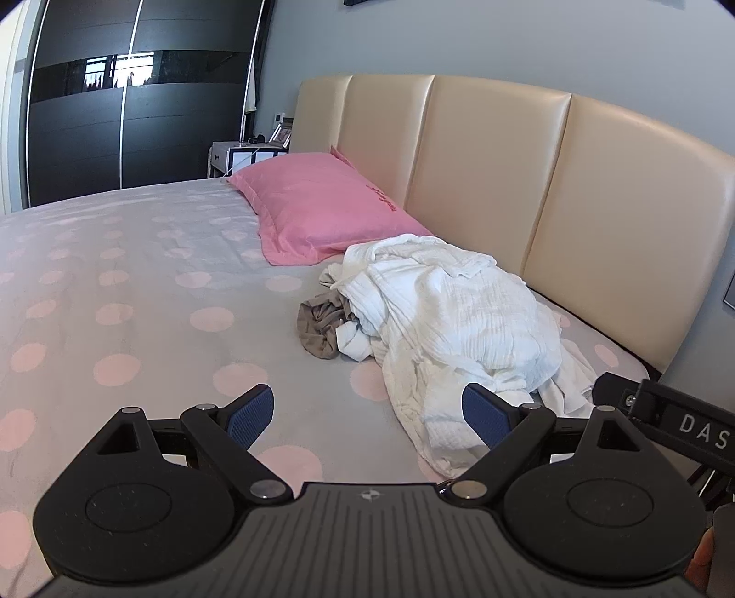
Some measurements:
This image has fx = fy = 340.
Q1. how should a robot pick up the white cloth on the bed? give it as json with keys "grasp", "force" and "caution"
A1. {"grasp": "pinch a raised fold near the top of the pile", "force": "gentle but firm enough that it doesn't slip", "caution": "lift slowly so it doesn't drag the brownish cloth next to it along"}

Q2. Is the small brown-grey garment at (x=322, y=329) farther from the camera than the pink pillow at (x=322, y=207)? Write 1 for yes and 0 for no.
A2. 0

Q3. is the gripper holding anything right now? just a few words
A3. no, nothing

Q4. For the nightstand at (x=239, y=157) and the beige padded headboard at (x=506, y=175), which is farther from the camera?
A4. the nightstand

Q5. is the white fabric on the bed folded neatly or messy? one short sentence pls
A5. it's bunched up in a messy, crumpled heap.

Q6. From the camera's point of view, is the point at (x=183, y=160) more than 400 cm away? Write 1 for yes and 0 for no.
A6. 0

